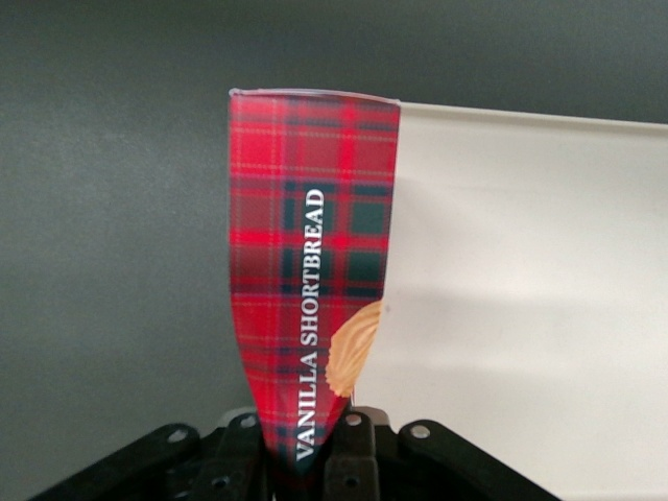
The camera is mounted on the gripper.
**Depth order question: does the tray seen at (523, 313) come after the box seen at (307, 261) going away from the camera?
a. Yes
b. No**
a. Yes

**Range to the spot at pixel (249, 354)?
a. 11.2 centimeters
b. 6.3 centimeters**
a. 11.2 centimeters

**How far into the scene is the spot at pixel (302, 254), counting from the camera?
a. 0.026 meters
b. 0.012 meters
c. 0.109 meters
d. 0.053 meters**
c. 0.109 meters

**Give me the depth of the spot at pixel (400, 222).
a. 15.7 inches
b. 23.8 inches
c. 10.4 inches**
c. 10.4 inches

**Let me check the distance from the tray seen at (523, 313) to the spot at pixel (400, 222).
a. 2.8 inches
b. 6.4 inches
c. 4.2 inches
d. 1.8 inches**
c. 4.2 inches

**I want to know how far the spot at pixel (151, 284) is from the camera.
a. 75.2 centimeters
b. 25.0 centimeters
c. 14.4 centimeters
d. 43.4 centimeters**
b. 25.0 centimeters

